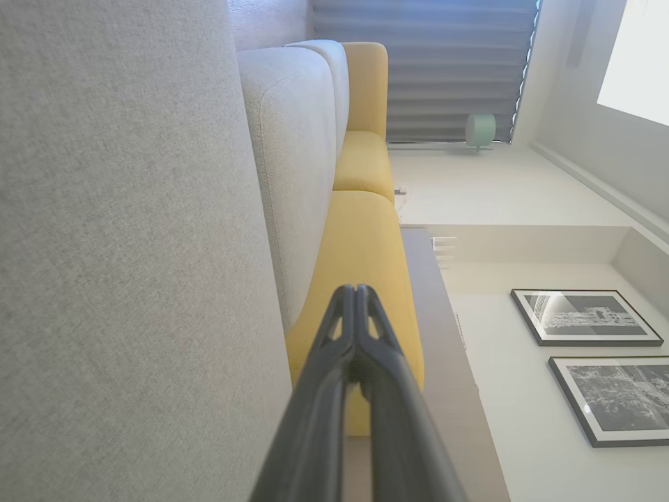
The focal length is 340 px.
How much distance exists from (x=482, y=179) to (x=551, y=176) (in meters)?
0.639

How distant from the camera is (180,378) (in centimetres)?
23.2

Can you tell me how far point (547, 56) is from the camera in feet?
10.384

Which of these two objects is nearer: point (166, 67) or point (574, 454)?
point (166, 67)

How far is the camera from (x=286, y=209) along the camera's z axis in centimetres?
69.0

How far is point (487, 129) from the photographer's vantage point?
3062 millimetres

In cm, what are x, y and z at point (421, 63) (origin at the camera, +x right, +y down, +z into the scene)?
(85.4, -184.5, 336.3)

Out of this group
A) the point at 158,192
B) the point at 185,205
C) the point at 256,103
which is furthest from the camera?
the point at 256,103

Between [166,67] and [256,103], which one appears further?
[256,103]

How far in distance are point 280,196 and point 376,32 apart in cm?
330.6

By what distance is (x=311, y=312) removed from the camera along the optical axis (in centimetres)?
94.7

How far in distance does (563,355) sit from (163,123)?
1846 mm

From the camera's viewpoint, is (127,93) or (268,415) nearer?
(127,93)

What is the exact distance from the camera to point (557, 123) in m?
3.198

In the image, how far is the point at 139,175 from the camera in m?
0.197

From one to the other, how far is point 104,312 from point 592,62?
3.761 meters

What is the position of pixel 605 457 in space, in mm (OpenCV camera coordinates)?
(961, 735, 1097)

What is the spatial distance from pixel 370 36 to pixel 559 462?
11.714 ft

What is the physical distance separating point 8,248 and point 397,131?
391.0cm

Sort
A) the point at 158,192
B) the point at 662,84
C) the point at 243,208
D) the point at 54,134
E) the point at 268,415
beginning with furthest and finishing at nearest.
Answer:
the point at 662,84, the point at 268,415, the point at 243,208, the point at 158,192, the point at 54,134

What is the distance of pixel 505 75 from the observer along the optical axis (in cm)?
334.6

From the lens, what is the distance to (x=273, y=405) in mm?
438

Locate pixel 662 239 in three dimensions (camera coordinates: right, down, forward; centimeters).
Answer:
(191.7, -7.1, 184.5)
